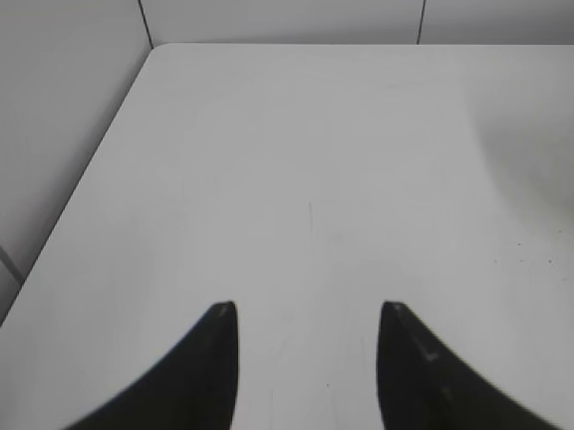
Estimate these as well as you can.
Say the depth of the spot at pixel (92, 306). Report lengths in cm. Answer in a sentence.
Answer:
The estimated depth of the spot at pixel (92, 306) from the camera is 41.8 centimeters.
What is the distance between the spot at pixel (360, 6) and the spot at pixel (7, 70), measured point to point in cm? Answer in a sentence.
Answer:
A string stretched from the spot at pixel (360, 6) to the spot at pixel (7, 70) would measure 45.5 centimeters.
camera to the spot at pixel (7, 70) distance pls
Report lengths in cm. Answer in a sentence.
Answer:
The spot at pixel (7, 70) lies at roughly 43.0 centimeters from the camera.
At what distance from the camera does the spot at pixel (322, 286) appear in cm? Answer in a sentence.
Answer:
The z-distance from the camera to the spot at pixel (322, 286) is 42.1 centimeters.
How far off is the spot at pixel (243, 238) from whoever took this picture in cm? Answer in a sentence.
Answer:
In this image, the depth of the spot at pixel (243, 238) is roughly 46.0 centimeters.
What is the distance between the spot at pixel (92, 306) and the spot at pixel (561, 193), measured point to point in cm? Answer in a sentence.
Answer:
The real-world distance between the spot at pixel (92, 306) and the spot at pixel (561, 193) is approximately 45.0 centimeters.
